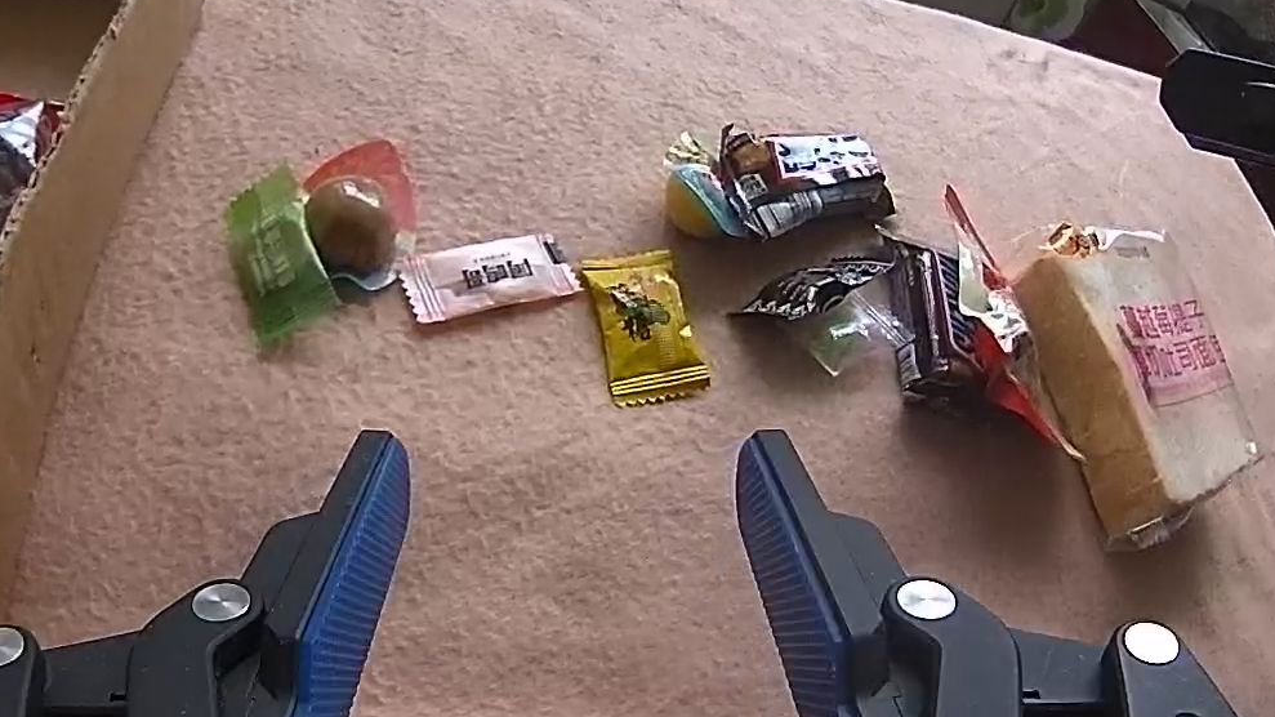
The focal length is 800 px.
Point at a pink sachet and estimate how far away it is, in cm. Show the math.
Position in the image: (489, 275)
Opposite edges: (403, 295), (565, 260)
Size in the image = sqrt((565 - 403)**2 + (295 - 260)**2) = 166 px
Actual size ~ 4.8 cm
Depth = focal length * actual size / size in the image = 800 * 4.8 / 166 = 23.1 cm
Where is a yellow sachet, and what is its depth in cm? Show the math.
Position in the image: (647, 326)
Opposite edges: (599, 337), (688, 315)
Size in the image = sqrt((688 - 599)**2 + (337 - 315)**2) = 92 px
Actual size ~ 2.6 cm
Depth = focal length * actual size / size in the image = 800 * 2.6 / 92 = 22.6 cm
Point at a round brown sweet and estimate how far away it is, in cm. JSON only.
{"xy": [351, 217], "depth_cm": 20.2}
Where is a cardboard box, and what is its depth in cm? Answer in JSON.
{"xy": [99, 210], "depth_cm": 17.7}
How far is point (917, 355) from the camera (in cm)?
22.8
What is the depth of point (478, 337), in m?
0.21
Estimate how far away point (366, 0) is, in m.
0.28
